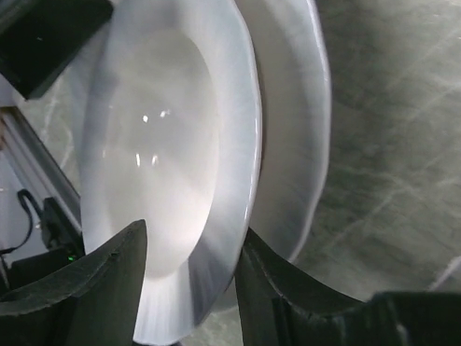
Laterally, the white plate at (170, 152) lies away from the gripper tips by 1.2 centimeters to the left.
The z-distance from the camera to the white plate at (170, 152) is 20.0 centimeters.
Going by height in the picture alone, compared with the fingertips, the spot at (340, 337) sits lower.
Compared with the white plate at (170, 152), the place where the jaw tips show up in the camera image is lower.
